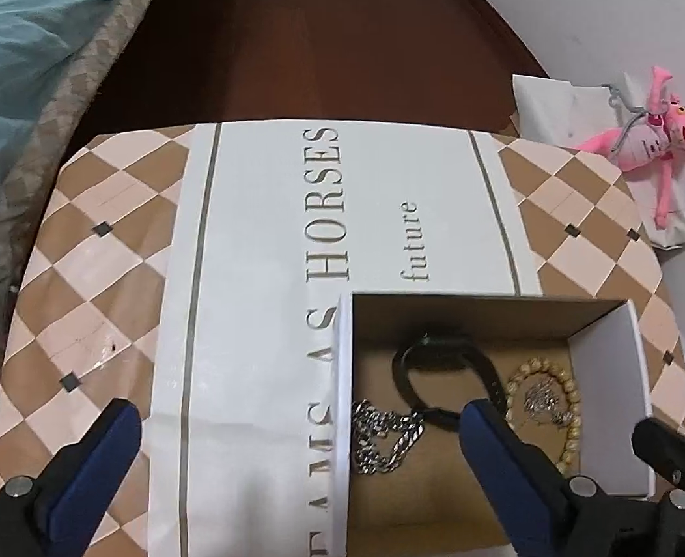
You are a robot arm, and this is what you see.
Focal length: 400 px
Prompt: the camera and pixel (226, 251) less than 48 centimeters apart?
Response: yes

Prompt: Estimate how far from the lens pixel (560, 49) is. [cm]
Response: 93.8 centimeters

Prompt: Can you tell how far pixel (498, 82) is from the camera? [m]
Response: 1.125 meters

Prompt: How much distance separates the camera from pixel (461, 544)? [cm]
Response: 14.4 centimeters

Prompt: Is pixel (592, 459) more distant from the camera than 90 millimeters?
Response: yes

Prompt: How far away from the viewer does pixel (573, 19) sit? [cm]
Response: 82.8 centimeters

